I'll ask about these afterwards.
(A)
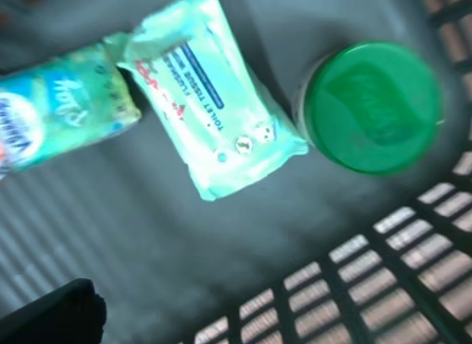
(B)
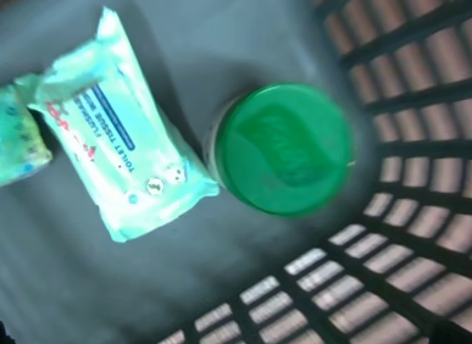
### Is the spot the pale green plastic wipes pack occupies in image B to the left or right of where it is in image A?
Left

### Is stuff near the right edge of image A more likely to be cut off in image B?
No

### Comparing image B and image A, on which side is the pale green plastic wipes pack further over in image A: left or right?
Right

